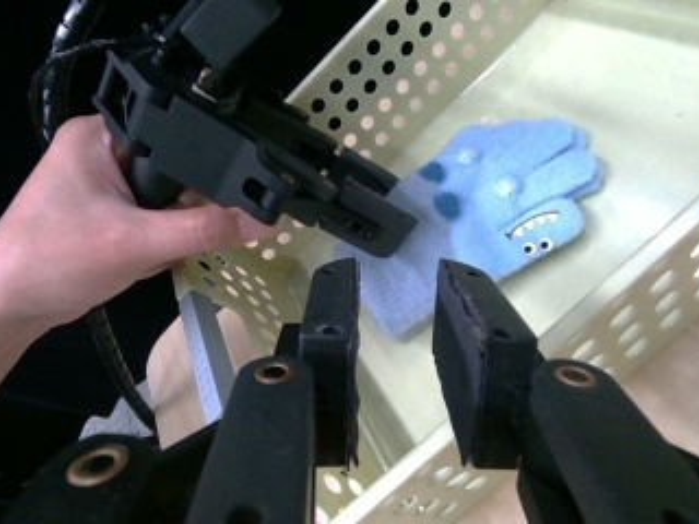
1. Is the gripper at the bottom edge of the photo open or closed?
The gripper is open, with a gap between its two black jaws.
2. Could you estimate how far pixel column 525, row 195 is from the camera? Give it in cm. Answer in a sentence.
From the lens, pixel column 525, row 195 is about 22.3 centimetres away.
3. Work out how far pixel column 86, row 173 is from the camera's viewpoint. Give it in cm. Answer in a sentence.
Pixel column 86, row 173 sits 18.9 centimetres from the camera.
4. Does the camera see pixel column 365, row 372 at a greater distance than pixel column 606, row 304? (yes/no)
Yes.
5. I need to know which of the gloves at column 514, row 215 and pixel column 392, row 494 is farther from the camera. Answer in a sentence.
Between the gloves at column 514, row 215 and pixel column 392, row 494, the object deeper in the scene is the gloves at column 514, row 215.
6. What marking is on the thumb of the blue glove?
It has a cartoon face with two eyes and a mouth of white pointed teeth.
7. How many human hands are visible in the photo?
One hand
